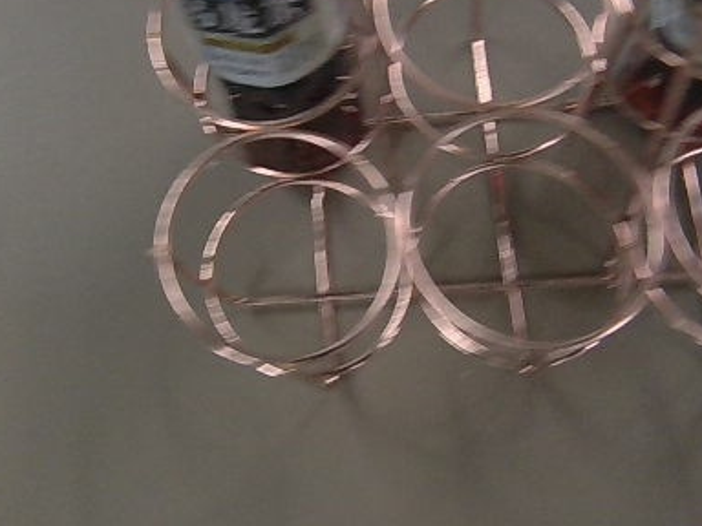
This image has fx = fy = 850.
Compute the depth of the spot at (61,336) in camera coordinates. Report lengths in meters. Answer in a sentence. The camera is separated from the spot at (61,336) by 0.413 m.
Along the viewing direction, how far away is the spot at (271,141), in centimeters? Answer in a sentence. The camera is separated from the spot at (271,141) by 39.8 cm.
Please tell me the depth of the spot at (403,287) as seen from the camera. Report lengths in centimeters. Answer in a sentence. From where the picture was taken, the spot at (403,287) is about 40.6 cm away.
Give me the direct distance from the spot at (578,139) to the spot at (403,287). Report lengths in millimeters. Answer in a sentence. The spot at (578,139) and the spot at (403,287) are 116 mm apart.
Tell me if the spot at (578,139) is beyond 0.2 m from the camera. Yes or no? yes
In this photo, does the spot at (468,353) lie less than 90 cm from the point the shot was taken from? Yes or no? yes
